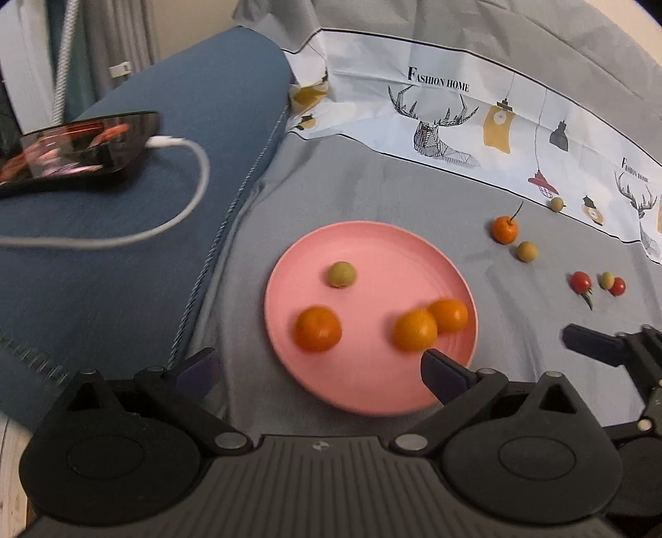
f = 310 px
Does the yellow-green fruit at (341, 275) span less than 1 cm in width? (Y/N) N
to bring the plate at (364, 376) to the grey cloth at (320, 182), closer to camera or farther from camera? farther
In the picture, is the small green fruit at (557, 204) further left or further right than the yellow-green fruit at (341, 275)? right
